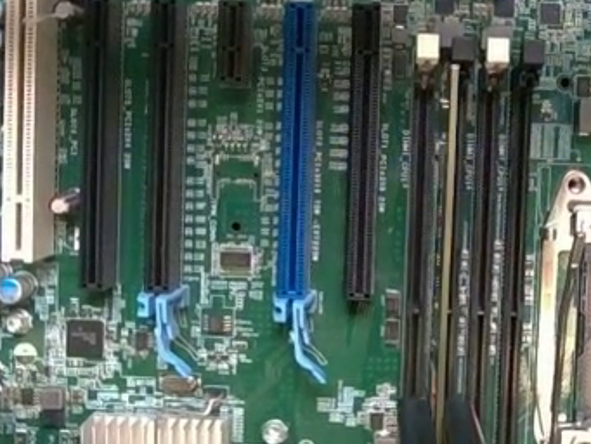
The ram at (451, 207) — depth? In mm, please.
Close to 208 millimetres.
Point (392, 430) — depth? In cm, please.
About 22.4 centimetres.
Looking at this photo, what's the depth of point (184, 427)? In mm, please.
It's 226 millimetres away.
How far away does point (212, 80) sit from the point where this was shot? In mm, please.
It's about 219 millimetres away.
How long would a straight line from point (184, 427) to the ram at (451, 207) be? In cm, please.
Straight line: 10.8 centimetres.
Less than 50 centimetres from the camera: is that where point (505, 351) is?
yes
